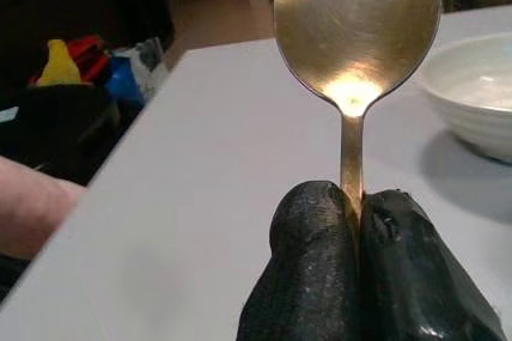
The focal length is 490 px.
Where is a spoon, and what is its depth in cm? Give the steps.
Pixel: (357, 0)
Opposite edges: (282, 56), (422, 56)
Apparent size = 422 - 282 = 140 px
True size ~ 3.3 cm
Distance from the camera = focal length * true size / apparent size = 490 * 3.3 / 140 = 11.6 cm
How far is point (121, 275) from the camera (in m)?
0.31
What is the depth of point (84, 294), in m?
0.30
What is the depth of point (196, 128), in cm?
48.3
